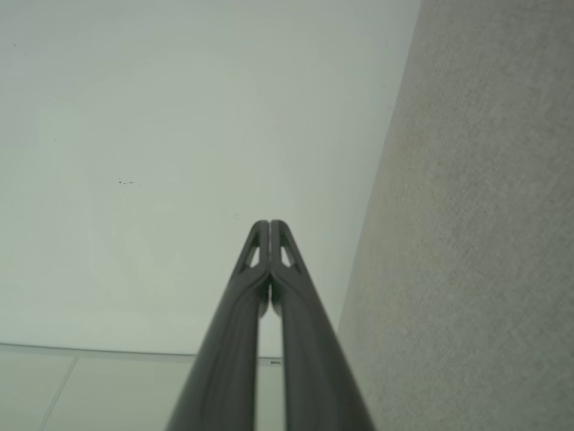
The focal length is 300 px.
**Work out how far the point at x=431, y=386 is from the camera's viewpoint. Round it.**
25 cm

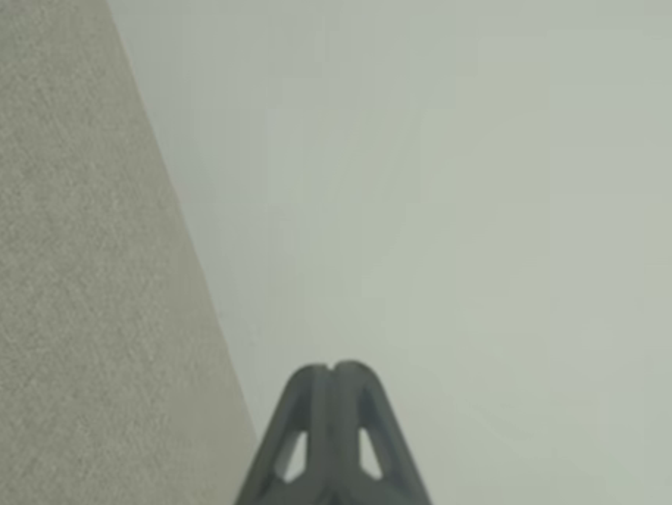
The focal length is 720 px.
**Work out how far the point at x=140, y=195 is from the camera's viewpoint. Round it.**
37 cm

